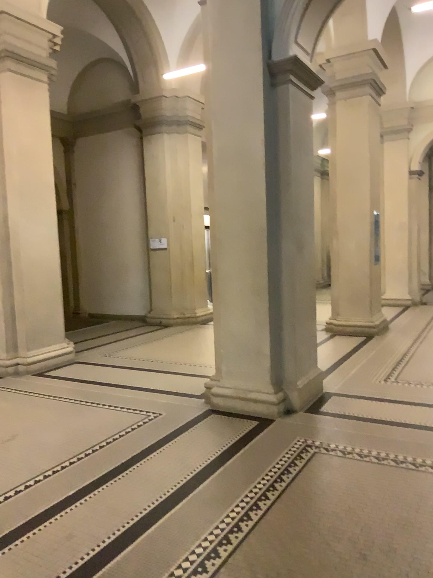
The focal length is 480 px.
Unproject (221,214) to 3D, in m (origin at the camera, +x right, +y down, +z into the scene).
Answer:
(0.05, -0.64, 4.53)

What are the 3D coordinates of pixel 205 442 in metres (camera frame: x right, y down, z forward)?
(-0.08, 1.27, 3.82)

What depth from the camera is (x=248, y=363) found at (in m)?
4.53

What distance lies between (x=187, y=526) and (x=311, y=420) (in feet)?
5.99

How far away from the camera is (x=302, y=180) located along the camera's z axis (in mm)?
4512

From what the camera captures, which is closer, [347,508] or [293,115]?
[347,508]

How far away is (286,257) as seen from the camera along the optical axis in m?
4.41

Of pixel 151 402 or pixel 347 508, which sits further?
pixel 151 402

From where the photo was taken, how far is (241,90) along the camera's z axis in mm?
4348

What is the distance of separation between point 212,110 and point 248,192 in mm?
855

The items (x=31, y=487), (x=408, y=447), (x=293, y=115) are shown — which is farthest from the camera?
(x=293, y=115)

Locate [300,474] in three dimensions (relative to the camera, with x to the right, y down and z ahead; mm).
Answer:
(568, 1288, 3223)

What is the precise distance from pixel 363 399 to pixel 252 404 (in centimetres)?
111

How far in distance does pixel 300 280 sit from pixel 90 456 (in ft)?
7.69

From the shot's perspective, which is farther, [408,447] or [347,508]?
[408,447]

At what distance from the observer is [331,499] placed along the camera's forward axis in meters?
2.90

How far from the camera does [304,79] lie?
4.41 meters

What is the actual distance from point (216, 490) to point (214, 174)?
278cm

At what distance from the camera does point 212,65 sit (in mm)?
4453

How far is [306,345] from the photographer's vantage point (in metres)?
4.53

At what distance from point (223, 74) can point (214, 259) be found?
1711 mm

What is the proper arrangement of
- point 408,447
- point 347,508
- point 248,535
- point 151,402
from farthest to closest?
point 151,402, point 408,447, point 347,508, point 248,535

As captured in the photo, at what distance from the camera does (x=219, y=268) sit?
4.61m
